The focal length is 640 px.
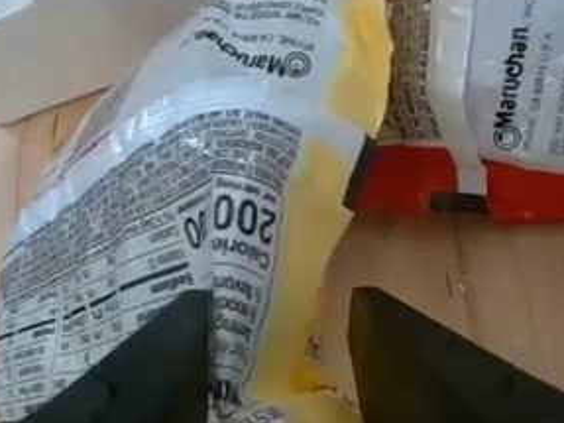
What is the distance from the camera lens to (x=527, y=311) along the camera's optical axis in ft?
0.480

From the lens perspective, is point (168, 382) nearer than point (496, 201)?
Yes

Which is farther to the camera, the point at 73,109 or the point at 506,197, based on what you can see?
the point at 73,109

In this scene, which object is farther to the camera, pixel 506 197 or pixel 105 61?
pixel 105 61

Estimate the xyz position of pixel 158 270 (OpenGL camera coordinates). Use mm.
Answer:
(-23, -11, -114)

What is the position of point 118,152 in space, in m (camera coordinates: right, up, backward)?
(-0.035, 0.013, -0.133)

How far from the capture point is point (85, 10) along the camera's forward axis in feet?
0.655

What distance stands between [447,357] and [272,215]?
3.8 centimetres

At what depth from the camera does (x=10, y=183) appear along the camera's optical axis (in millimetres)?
248

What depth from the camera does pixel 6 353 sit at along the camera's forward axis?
0.155m

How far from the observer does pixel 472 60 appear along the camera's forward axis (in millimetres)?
135

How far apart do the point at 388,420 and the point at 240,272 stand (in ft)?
0.103

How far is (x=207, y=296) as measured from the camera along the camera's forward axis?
101 mm

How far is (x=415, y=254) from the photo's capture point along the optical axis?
0.163 m

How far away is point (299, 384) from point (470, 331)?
0.062 meters

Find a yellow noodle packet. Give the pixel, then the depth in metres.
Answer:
(189,181), 0.114 metres

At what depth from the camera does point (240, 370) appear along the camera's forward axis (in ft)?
0.322

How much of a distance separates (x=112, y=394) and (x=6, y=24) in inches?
6.87
